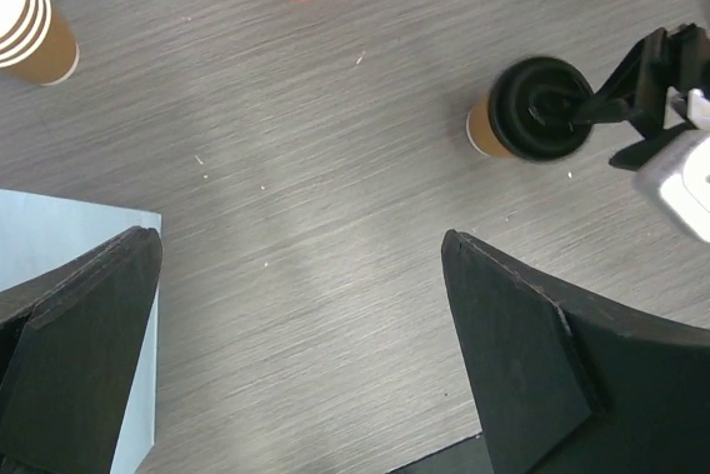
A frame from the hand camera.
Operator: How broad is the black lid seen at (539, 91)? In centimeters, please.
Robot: About 6.6 centimeters
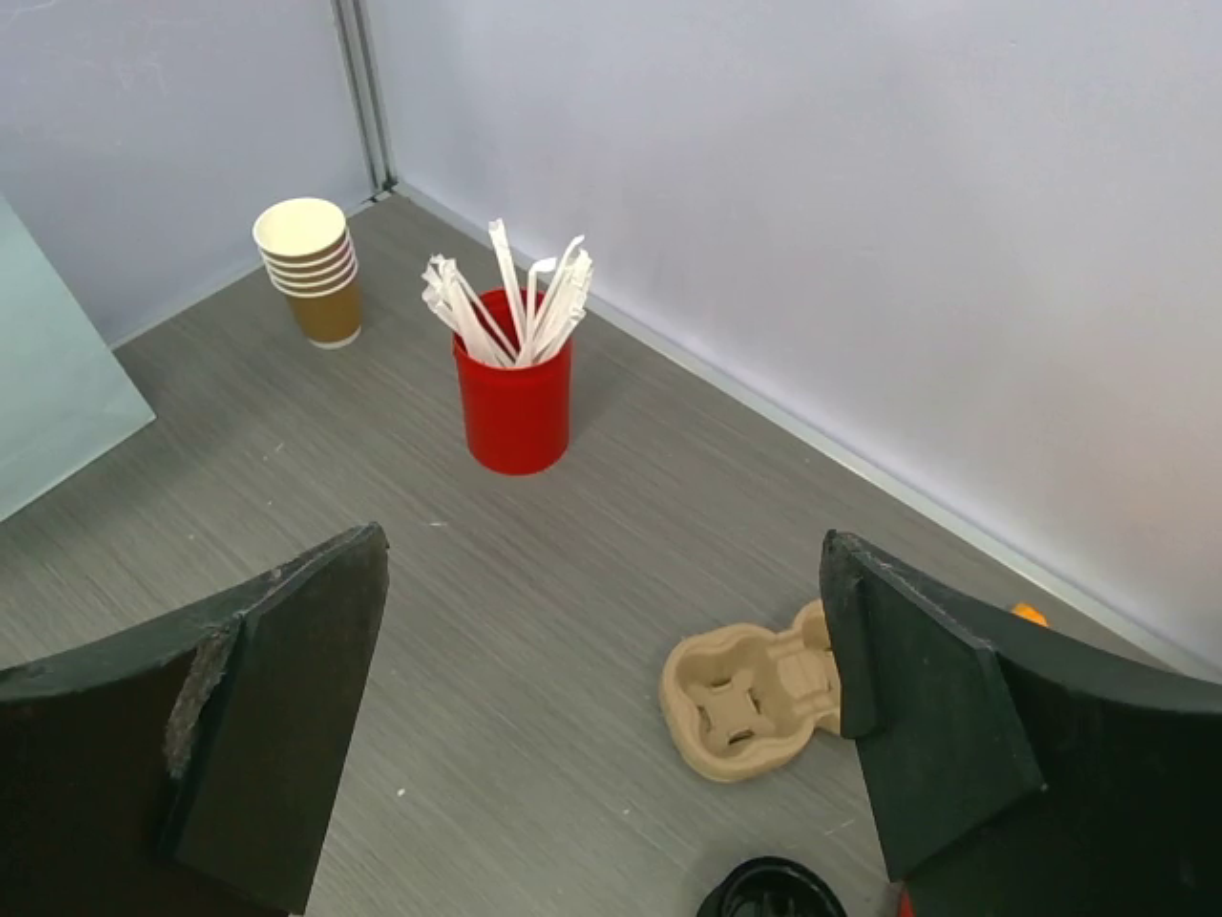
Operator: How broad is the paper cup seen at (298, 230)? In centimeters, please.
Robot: About 9.4 centimeters
